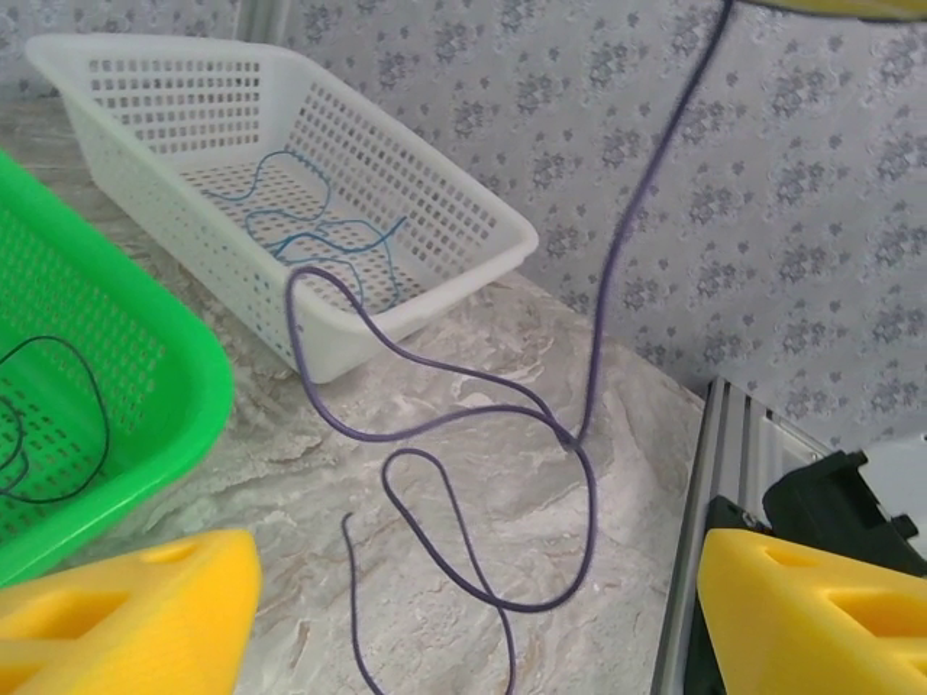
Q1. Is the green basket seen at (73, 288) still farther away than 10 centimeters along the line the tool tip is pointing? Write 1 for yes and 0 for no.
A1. 1

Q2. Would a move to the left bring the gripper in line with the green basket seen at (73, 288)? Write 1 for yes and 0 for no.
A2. 1

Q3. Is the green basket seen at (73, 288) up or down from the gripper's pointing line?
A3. down

